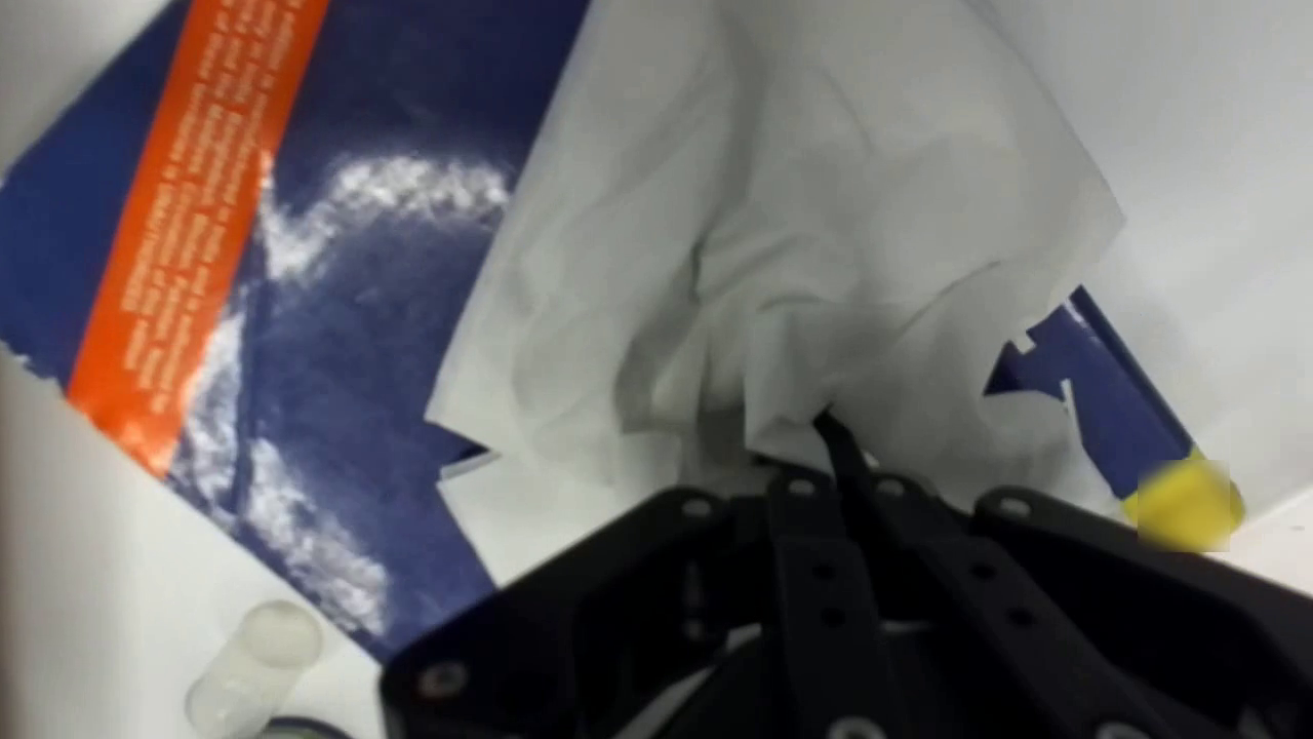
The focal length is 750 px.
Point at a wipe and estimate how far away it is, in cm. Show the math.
Position in the image: (799, 217)
Edge pixels: (500, 229), (1095, 260)
Span in pixels = √((1095 - 500)² + (260 - 229)²) = 596 px
Actual span ≈ 12.0 cm
Depth = focal length × actual span / span in pixels = 750 × 12.0 / 596 = 15.1 cm
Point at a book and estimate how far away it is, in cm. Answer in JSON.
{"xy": [360, 338], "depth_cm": 15.5}
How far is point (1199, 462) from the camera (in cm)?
18.1
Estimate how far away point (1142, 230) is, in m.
0.20
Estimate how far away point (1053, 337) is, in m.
0.17
